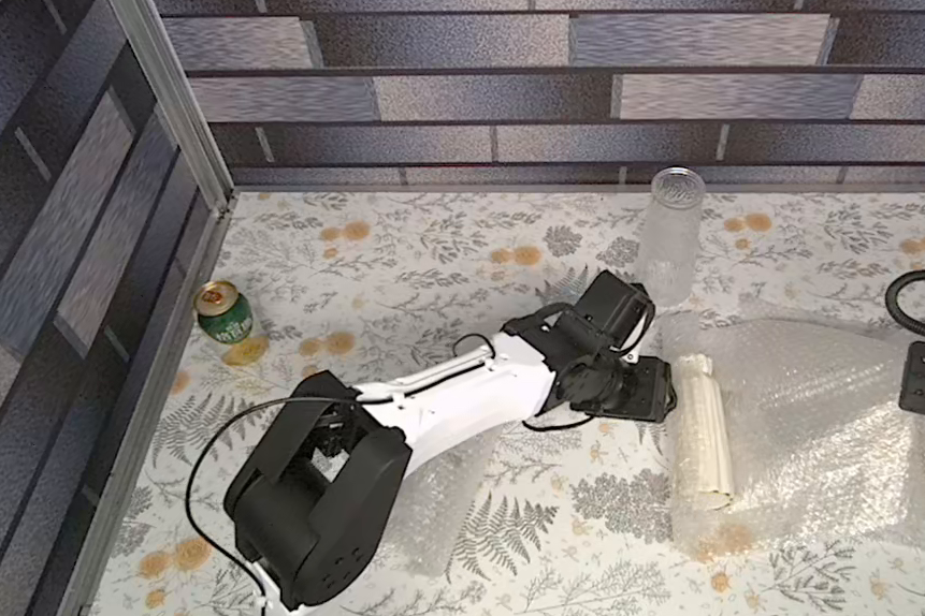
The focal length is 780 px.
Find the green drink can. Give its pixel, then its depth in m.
(225, 313), 0.954 m
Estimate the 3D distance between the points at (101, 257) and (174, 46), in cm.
31.4
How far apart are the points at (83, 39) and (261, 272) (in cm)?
37.4
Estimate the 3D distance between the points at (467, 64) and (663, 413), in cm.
57.6
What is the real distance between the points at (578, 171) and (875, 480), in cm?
64.6
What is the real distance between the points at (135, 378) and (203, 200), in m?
0.323
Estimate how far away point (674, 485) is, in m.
0.879
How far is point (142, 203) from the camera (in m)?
1.055
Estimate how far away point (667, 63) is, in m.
1.109
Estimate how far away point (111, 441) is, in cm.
98.6
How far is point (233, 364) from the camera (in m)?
1.024
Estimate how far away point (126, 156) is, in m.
1.017
